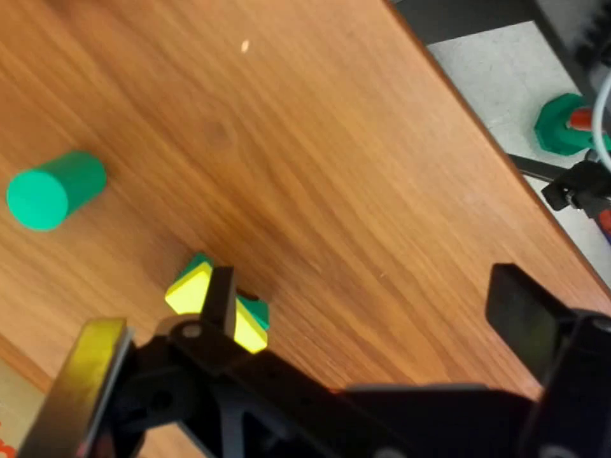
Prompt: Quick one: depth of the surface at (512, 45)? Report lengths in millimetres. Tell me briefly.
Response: The surface at (512, 45) is at a depth of 1139 millimetres.

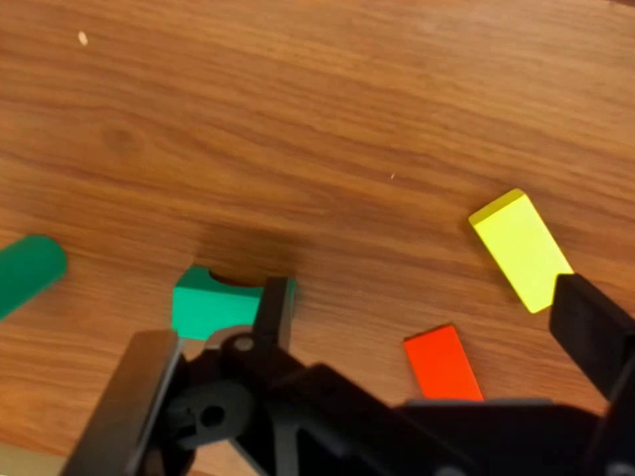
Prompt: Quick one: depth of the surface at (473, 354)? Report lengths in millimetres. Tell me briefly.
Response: The surface at (473, 354) is at a depth of 285 millimetres.

